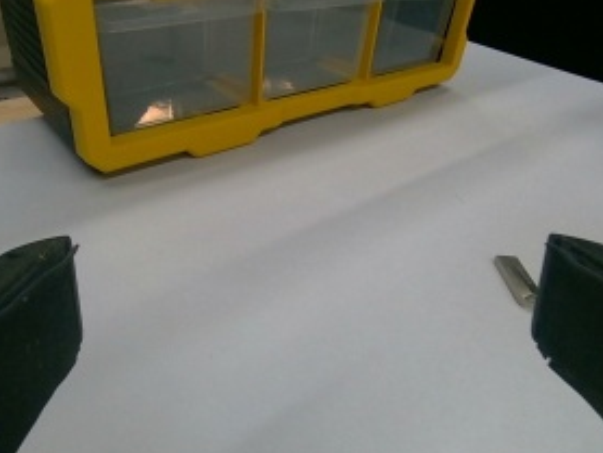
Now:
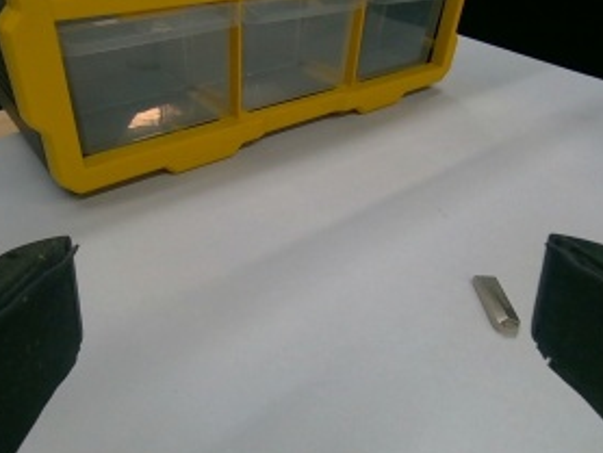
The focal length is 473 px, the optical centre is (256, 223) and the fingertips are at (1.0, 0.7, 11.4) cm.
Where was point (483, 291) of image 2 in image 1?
[505, 269]
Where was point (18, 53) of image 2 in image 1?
[55, 25]
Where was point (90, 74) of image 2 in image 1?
[121, 53]
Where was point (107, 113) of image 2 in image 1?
[133, 95]
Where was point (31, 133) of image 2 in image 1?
[58, 111]
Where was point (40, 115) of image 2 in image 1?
[72, 90]
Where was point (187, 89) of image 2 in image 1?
[206, 79]
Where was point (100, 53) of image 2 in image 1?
[133, 31]
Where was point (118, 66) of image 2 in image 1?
[146, 47]
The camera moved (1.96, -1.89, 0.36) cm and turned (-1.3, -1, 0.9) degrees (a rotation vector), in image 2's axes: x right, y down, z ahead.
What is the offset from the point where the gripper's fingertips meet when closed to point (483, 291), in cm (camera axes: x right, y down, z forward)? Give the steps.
Match in image 1: (505, 269)
Lens distortion: small
Corrected for the turn = (505, 269) rotated by (1.3, 1, -0.9) degrees = (516, 255)
Shift in y = 255 - 291 = -36 px
Pixels from centre = 255 - 223 = 32 px
Depth = (focal length · move down - pixels from centre · move ahead) / shift = (473 · (-1.89) - 32 · 0.36) / (-36) = (-893.97 - 11.52) / (-36) = -905.49 / (-36) = 25.2 cm
Right of the camera = (x - centre x) · depth / focal length = (483 - 256) · 25.2 / 473 = 12.1 cm
Down from the camera = (y - centre y) · depth / focal length = (291 - 223) · 25.2 / 473 = 3.6 cm
From the fingertips = (right, down, depth) - fingertips = (12.1, 3.6, 25.2) - (1.0, 0.7, 11.4) = (11.1, 2.9, 13.8) cm
Between the fingers? no
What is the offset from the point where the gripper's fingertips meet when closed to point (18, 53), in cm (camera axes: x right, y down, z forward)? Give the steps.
Match in image 1: (55, 25)
Lens distortion: small
Corrected for the turn = (55, 25) rotated by (1.3, 1, -0.9) degrees = (60, 17)
Shift in x = 60 - 18 = 42 px
Pixels from centre = 60 - 256 = -196 px
Depth = (focal length · move right - pixels from centre · move ahead) / shift = (473 · 1.96 - (-196) · 0.36) / 42 = (927.08 - (-70.56)) / 42 = 997.64 / 42 = 23.8 cm
Right of the camera ≈ -12.1 cm
Down from the camera ≈ -8.7 cm
From the fingertips = (right, down, depth) - fingertips = (-12.1, -8.7, 23.8) - (1.0, 0.7, 11.4) = (-13.1, -9.4, 12.4) cm
Between the fingers? no
